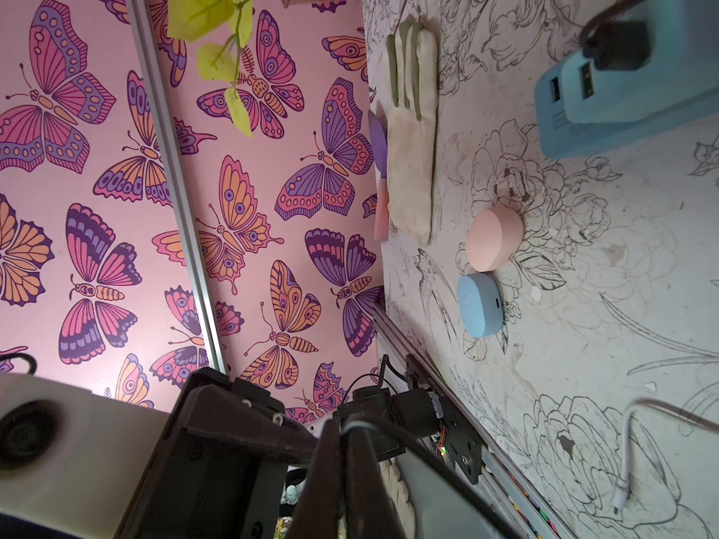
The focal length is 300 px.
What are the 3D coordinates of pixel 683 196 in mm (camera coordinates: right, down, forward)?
(161, -34, 161)

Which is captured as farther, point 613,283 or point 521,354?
point 521,354

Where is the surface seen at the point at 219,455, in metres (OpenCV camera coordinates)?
(-0.071, 0.088, 0.150)

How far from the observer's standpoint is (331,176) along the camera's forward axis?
2.191 feet

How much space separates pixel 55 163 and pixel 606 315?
83.1 cm

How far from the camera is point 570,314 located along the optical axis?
233 mm

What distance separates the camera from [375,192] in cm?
70.2

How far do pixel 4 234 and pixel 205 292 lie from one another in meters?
0.38

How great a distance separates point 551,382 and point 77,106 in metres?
0.81

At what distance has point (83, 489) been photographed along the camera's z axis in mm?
114

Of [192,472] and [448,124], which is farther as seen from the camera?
[448,124]

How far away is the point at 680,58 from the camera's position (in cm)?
9.5

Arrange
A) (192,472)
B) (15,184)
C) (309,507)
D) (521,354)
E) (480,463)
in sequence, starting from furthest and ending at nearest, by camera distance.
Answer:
(15,184)
(480,463)
(521,354)
(192,472)
(309,507)

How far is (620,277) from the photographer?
0.642ft

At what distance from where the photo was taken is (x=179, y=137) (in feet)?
1.88

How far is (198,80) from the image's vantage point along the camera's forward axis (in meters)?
0.56

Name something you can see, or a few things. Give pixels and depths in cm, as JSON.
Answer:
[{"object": "pink round puck", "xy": [494, 238], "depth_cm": 26.2}]

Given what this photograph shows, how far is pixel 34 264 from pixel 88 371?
9.26 inches
